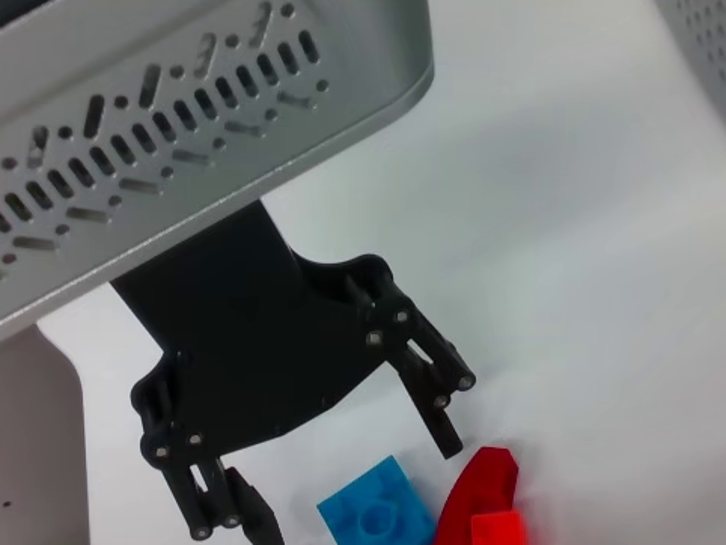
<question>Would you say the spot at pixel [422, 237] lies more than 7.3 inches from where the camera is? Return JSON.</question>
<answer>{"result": true}</answer>
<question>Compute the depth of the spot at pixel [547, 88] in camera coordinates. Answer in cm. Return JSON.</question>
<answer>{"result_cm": 39.6}</answer>
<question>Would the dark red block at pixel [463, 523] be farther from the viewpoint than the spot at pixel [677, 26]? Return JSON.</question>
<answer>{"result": false}</answer>
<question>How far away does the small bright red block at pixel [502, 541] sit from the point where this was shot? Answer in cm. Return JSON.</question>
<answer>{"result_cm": 28.6}</answer>
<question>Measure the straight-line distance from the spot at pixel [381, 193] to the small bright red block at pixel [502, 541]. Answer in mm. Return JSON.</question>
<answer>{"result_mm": 166}</answer>
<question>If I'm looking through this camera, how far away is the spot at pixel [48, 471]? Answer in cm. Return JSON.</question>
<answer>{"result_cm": 86.2}</answer>
